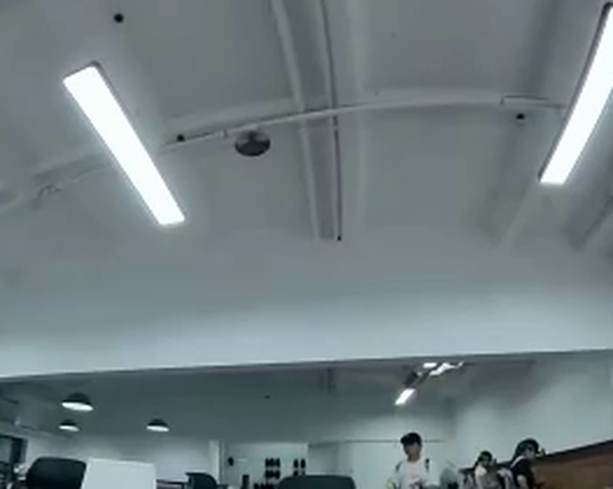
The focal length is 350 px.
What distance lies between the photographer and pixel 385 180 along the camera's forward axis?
11.103 ft

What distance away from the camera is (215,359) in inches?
121.62

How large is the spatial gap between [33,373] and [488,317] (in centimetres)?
486.3

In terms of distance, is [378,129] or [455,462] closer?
[378,129]

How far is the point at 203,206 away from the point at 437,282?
235.6 centimetres

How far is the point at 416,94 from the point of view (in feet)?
9.006

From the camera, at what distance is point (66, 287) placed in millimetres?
3715

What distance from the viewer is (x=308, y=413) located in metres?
4.849

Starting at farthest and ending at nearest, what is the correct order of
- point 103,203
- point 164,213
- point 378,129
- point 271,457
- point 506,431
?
point 506,431 → point 271,457 → point 103,203 → point 378,129 → point 164,213

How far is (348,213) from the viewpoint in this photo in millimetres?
3485

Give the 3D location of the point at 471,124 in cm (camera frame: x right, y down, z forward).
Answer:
(129.2, -97.0, 290.3)

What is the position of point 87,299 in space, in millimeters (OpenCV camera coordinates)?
(-2528, 509, 3584)

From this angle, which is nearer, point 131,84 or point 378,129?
point 131,84

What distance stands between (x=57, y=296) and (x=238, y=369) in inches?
101.86

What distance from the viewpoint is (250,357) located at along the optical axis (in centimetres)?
309.2

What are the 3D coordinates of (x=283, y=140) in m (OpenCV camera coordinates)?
(-0.168, -0.851, 3.044)

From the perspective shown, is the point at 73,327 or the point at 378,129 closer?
the point at 378,129

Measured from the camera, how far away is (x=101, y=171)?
7.129ft

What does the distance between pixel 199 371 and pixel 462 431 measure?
4502 mm

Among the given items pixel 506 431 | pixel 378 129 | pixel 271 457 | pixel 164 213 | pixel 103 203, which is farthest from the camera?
pixel 506 431

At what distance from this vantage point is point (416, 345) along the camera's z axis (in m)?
3.097

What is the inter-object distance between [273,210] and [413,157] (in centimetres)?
138.0

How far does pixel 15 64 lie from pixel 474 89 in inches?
130.33
